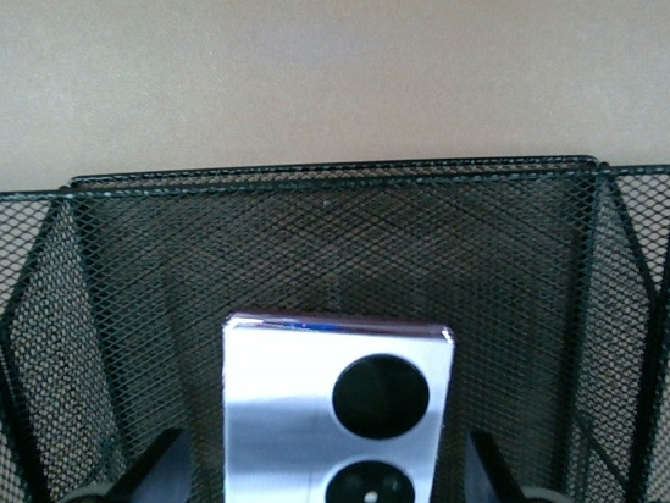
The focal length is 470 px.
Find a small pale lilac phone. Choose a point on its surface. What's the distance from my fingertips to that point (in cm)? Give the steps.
Where the fingertips would meet: at (331, 443), depth ~ 16.4 cm
Small pale lilac phone: at (336, 429), depth ~ 15.6 cm
Ahead = object depth - fingertip depth = 15.6 - 16.4 = -0.8 cm
Right of the fingertips ~ 0.2 cm
Down from the fingertips ~ -0.8 cm
Total distance = sqrt(ahead**2 + right**2 + down**2) = sqrt((-0.8)**2 + 0.2**2 + (-0.8)**2) = 1.1 cm
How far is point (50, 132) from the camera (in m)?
0.21
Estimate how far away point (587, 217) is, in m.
0.22
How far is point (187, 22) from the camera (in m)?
0.20
